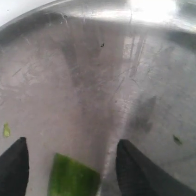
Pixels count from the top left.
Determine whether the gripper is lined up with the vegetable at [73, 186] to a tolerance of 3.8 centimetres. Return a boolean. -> True
